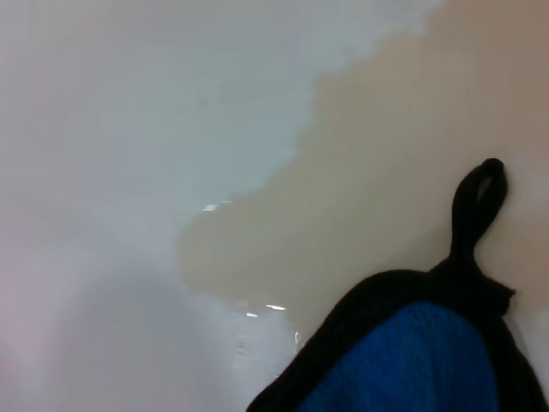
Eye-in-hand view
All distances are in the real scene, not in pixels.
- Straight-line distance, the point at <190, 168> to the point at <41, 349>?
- approximately 10.0 centimeters
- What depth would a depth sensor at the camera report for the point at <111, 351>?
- approximately 21.5 centimeters
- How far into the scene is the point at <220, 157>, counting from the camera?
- approximately 22.1 centimeters
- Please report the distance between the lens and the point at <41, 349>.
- approximately 22.4 centimeters
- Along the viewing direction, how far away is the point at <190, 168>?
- approximately 22.4 centimeters
